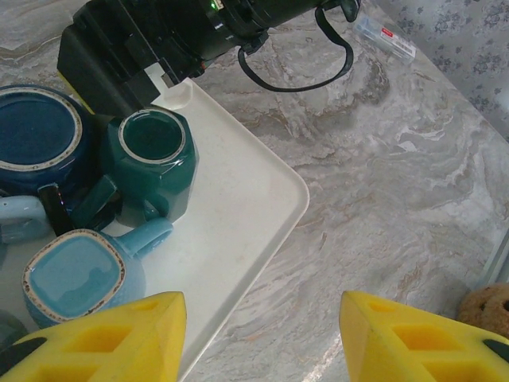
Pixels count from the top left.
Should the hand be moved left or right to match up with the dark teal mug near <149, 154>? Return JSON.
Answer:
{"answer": "left"}
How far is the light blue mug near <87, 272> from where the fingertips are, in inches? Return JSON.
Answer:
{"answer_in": 5.6}
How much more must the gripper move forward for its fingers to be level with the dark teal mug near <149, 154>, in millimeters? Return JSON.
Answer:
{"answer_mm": 140}
